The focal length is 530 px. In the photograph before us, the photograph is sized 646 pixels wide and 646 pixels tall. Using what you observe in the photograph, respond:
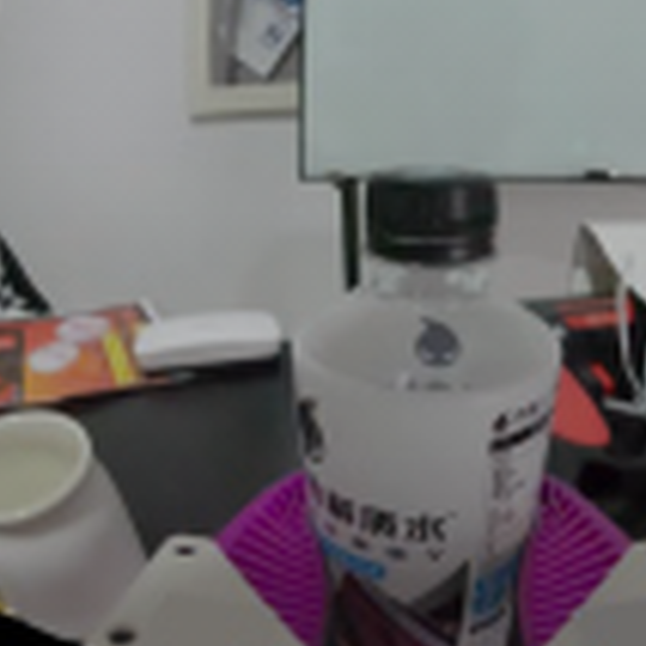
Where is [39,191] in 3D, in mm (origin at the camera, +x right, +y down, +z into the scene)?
(-820, -335, 1320)

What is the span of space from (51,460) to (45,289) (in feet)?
4.574

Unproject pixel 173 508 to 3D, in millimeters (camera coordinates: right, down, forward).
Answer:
(-94, 113, 301)

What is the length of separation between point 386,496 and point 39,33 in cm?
153.8

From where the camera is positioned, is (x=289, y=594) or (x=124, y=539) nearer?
(x=289, y=594)

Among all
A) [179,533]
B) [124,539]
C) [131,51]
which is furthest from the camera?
[131,51]

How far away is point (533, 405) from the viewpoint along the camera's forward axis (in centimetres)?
9.4

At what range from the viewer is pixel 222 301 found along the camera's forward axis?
1.338 metres

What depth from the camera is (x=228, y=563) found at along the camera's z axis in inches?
4.12

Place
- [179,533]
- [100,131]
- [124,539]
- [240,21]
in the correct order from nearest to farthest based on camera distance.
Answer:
[124,539] → [179,533] → [240,21] → [100,131]

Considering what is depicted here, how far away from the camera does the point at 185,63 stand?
1.098 m

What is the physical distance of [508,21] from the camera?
0.612 m

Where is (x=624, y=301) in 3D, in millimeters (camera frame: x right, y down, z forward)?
(225, -12, 356)

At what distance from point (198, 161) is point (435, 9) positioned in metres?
0.735

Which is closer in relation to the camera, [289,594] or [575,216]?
[289,594]

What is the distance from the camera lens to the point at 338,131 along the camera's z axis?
70.4 cm

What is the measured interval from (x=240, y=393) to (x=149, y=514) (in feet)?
0.487

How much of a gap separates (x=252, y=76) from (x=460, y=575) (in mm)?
1160

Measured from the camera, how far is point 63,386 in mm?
430

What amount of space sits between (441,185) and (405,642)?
11.1 cm

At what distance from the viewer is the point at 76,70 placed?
3.820 ft

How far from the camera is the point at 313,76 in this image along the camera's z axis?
26.98 inches

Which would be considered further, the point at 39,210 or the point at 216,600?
the point at 39,210
